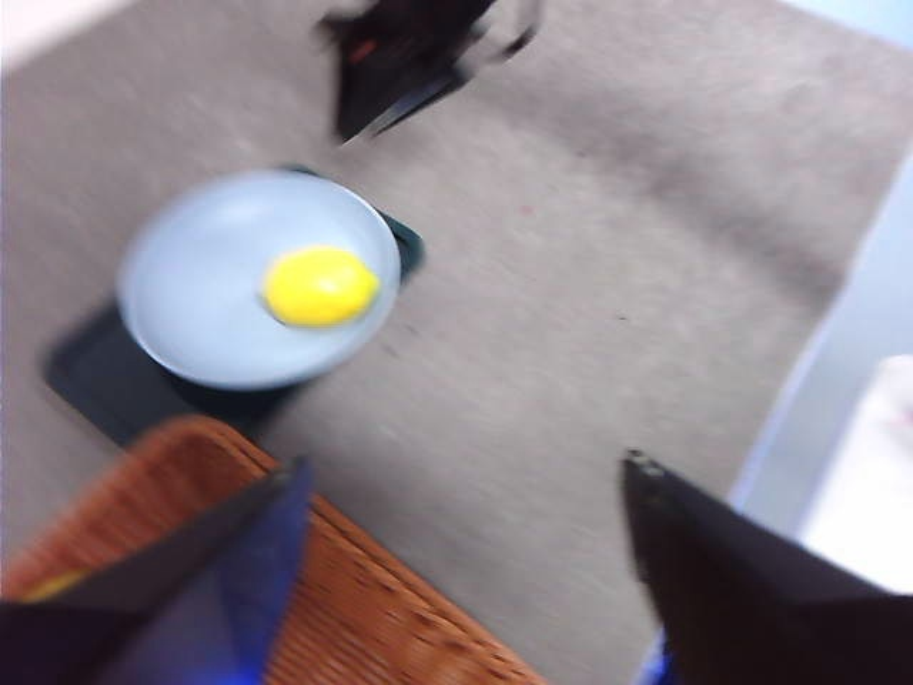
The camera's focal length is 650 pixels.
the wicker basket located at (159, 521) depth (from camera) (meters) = 0.394
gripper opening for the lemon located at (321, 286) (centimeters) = 8.2
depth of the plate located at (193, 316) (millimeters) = 499
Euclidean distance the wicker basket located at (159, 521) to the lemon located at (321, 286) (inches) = 7.1
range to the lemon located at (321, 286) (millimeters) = 451
